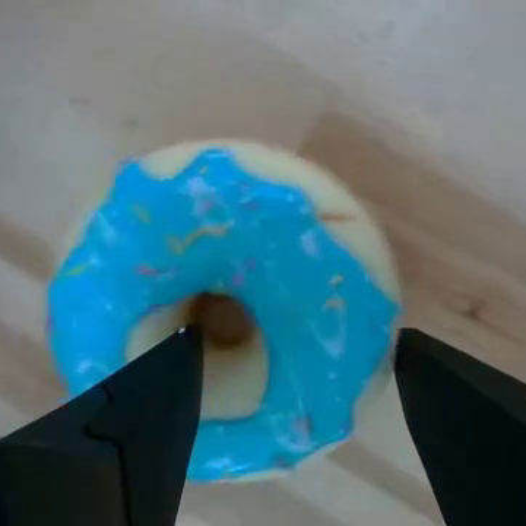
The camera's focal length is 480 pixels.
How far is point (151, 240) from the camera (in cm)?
9.8
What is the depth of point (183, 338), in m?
0.097
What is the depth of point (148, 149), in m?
0.121
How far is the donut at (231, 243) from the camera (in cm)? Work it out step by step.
Actual size ≈ 7.2 cm
Edge pixels: (91, 204), (364, 403)
Size in the image = sqrt((364 - 91)^2 + (403 - 204)^2) = 338 px
Depth = focal length * actual size / size in the image = 480 * 7.2 / 338 = 10.2 cm
